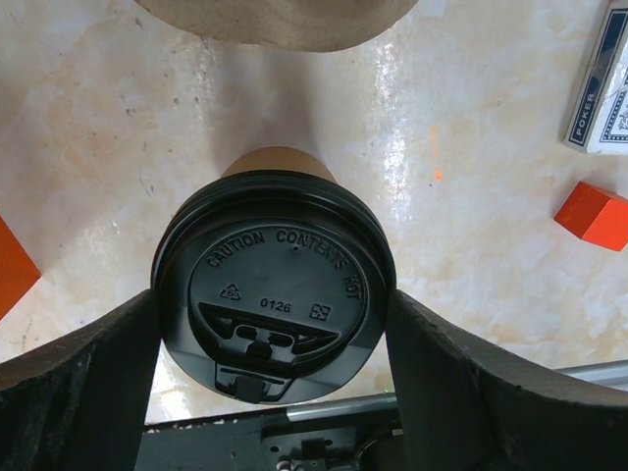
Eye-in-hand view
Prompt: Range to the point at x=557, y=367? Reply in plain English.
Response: Depth: 0.305 m.

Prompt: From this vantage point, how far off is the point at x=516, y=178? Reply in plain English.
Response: It's about 0.236 m away.

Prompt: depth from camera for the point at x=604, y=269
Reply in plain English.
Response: Roughly 0.268 m from the viewpoint.

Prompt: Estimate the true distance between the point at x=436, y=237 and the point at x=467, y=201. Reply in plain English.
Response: Approximately 0.027 m.

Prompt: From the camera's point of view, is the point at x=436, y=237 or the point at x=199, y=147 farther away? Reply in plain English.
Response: The point at x=436, y=237 is the farther one.

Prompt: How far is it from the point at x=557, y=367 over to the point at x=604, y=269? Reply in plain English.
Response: Roughly 0.081 m in a straight line.

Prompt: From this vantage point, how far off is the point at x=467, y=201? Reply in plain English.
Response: Depth: 0.241 m.

